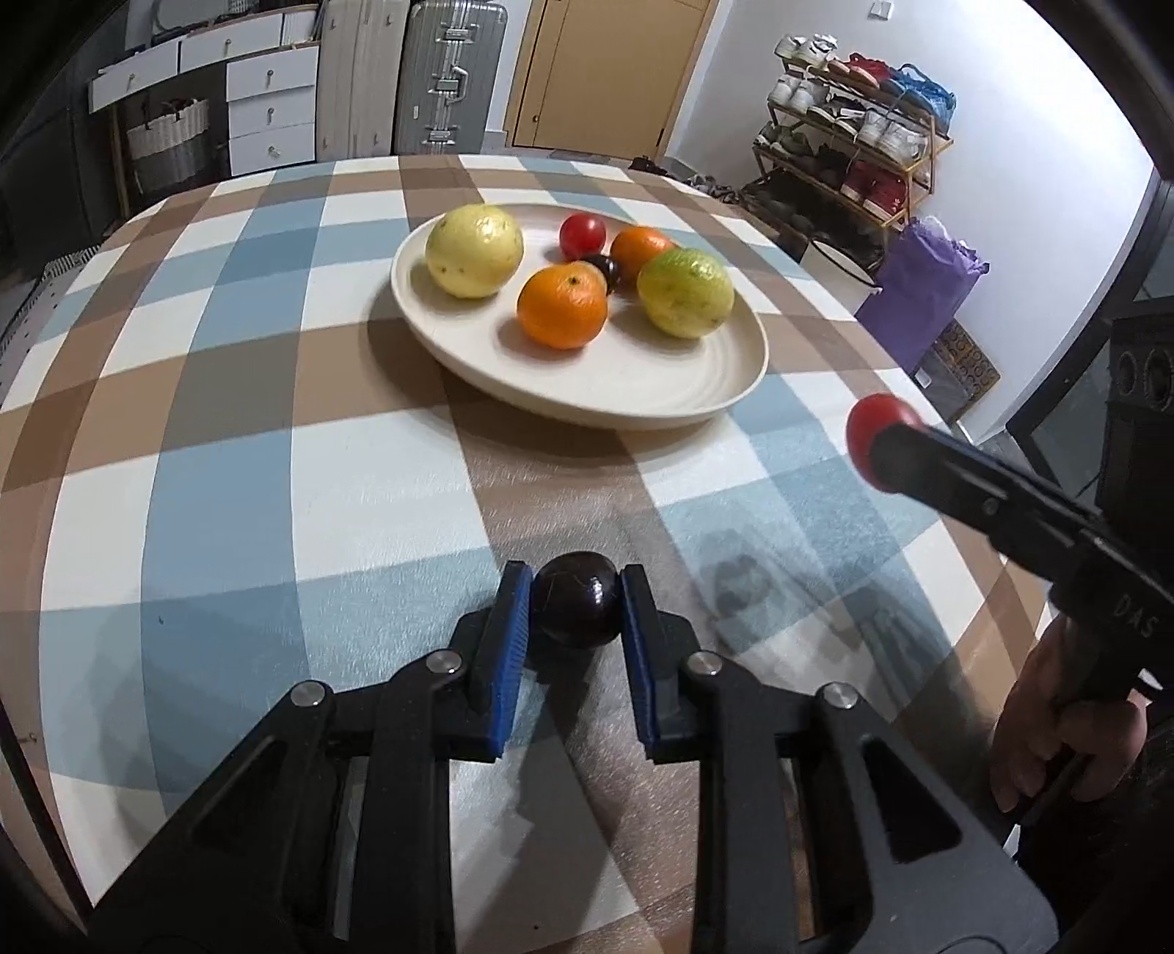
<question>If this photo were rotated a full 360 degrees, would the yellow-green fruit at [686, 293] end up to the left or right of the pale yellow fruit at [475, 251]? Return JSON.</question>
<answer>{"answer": "right"}</answer>
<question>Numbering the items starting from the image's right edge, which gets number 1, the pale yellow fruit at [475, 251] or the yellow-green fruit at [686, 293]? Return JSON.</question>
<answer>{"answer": "the yellow-green fruit"}</answer>
